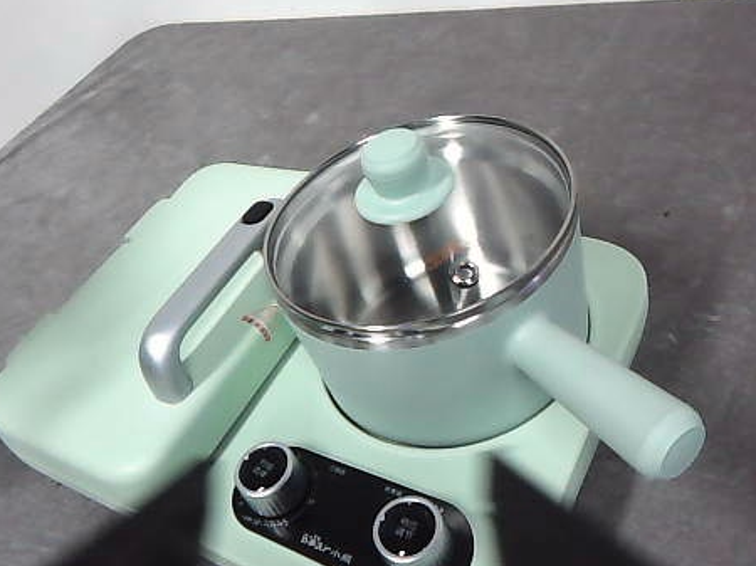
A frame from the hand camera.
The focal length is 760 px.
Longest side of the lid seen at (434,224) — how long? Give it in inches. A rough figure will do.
About 6 inches
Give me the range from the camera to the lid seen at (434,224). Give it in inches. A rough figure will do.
About 15 inches
